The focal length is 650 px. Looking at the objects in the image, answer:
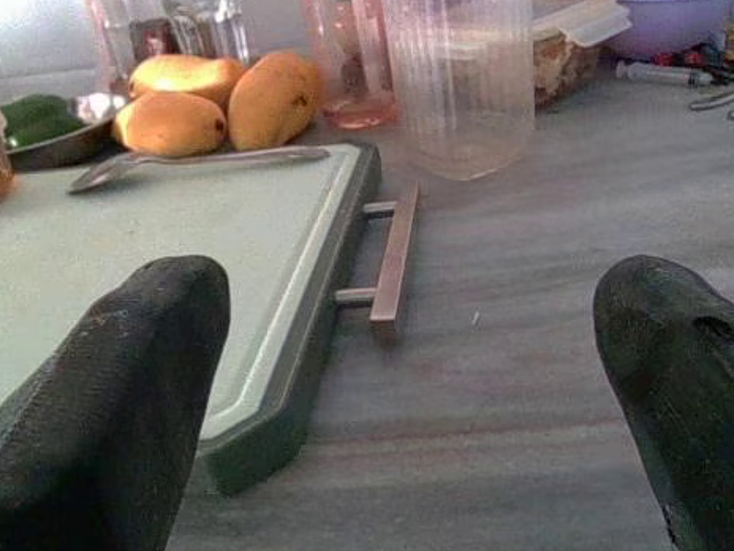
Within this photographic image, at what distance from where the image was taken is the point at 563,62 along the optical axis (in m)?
0.47

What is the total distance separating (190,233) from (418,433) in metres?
0.19

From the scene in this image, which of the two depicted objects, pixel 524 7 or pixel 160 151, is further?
pixel 160 151

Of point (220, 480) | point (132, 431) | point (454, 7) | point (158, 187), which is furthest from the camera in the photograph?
point (158, 187)

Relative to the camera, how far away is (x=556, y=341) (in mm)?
265

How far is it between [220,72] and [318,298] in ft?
1.09

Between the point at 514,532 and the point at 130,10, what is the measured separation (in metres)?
0.70

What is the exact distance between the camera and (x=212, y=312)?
0.305 ft

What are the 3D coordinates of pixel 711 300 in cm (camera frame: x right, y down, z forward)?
(4.4, 0.3, 8.1)

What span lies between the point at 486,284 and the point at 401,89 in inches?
6.52

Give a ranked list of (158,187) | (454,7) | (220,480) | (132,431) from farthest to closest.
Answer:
(158,187) > (454,7) > (220,480) > (132,431)

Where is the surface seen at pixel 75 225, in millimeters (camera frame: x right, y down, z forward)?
(-182, -31, 404)

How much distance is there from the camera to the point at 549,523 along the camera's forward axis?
0.20 meters

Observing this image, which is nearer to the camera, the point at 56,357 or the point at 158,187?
the point at 56,357

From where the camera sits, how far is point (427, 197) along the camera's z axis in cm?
39.9

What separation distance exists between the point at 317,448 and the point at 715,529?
180 mm

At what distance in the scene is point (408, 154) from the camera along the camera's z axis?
460 mm

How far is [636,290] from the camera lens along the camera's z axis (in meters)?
0.09

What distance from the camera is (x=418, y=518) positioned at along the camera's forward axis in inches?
8.11

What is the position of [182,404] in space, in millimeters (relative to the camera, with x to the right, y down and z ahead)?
(-23, 16, 81)

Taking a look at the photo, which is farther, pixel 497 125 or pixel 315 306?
pixel 497 125

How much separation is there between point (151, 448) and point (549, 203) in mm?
328

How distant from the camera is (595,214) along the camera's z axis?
1.140 feet
